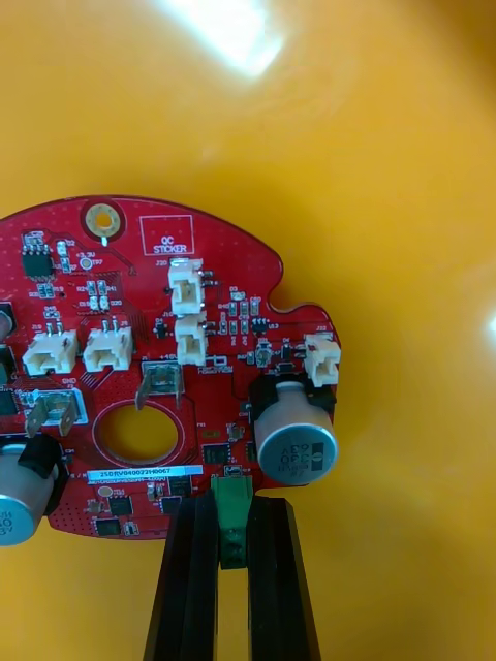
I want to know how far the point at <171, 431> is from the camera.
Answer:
3.8 inches.
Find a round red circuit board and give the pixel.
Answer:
<133, 298>
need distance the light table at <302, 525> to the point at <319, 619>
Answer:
No light table in this image.
